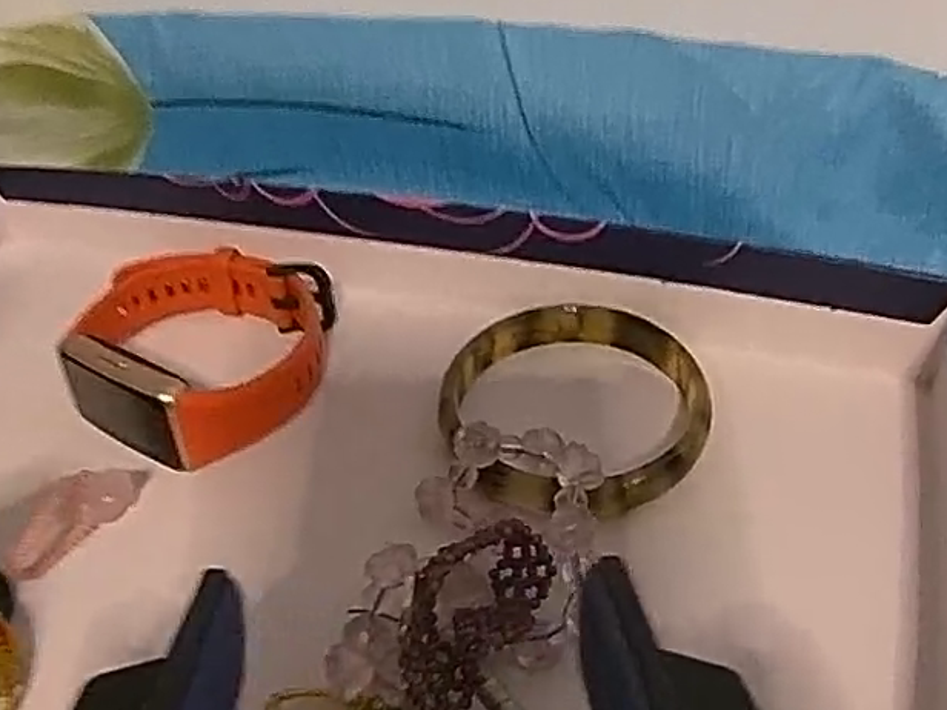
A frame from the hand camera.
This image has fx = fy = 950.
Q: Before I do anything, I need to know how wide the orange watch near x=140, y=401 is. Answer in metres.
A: I'd put it at 0.064m.
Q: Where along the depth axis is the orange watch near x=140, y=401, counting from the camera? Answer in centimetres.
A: Close to 20.6cm.
